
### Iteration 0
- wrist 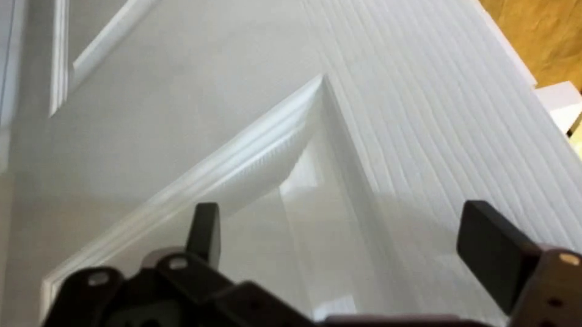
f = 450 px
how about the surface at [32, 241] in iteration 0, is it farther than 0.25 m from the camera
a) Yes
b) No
a

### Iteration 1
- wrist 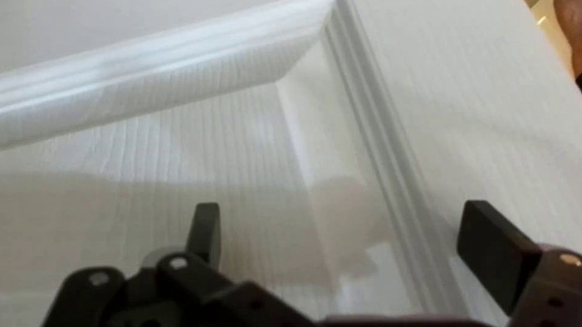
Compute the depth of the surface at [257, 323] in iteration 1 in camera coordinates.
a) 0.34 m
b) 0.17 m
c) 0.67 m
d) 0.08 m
d
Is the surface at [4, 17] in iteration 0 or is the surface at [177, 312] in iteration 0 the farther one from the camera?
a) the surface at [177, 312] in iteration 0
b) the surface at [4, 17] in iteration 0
b
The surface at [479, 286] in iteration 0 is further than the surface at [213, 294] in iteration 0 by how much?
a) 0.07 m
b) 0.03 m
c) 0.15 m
a
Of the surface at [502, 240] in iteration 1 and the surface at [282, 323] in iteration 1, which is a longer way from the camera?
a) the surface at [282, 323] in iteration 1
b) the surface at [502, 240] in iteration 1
b
